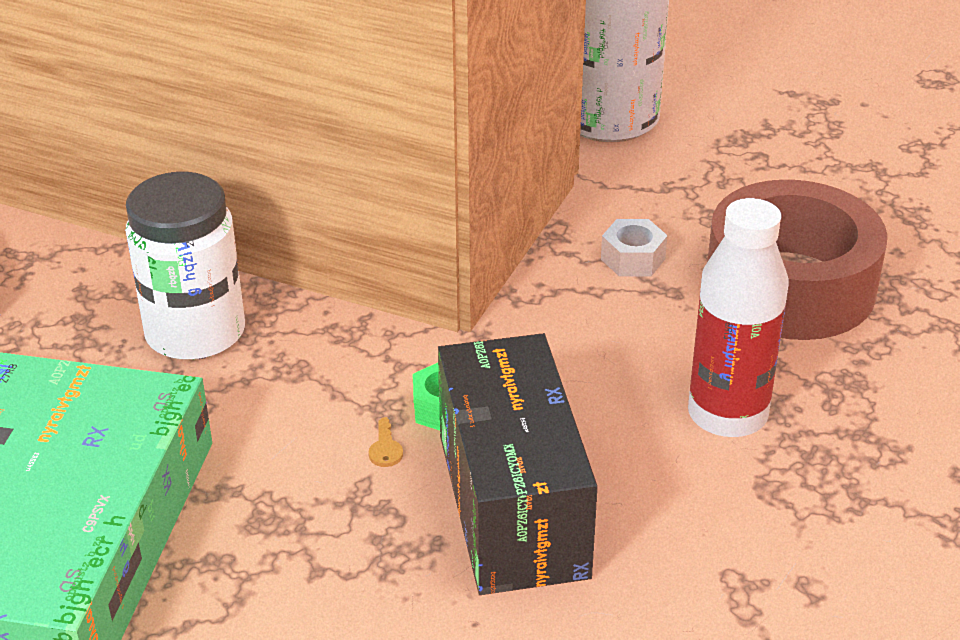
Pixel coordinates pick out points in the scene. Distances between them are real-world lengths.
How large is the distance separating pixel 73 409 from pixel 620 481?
1.032ft

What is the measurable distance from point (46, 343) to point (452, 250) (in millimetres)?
271

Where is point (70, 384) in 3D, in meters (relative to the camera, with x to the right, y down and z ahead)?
(-0.235, 0.037, 0.900)

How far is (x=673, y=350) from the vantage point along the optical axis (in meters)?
1.005

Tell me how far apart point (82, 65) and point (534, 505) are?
0.440m

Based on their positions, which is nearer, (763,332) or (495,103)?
(763,332)

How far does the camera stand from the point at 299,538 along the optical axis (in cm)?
87.9

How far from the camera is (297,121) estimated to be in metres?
0.970

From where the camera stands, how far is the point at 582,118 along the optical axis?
118.4 cm

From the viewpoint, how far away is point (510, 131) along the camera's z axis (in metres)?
0.992

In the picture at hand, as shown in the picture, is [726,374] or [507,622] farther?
[726,374]

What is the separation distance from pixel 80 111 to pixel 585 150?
37.4 centimetres

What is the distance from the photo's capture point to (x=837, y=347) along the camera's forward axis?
1.007 meters

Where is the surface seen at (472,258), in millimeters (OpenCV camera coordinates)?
(-5, -39, 987)

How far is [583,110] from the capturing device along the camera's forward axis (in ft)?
3.870

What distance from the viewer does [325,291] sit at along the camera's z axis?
1049mm

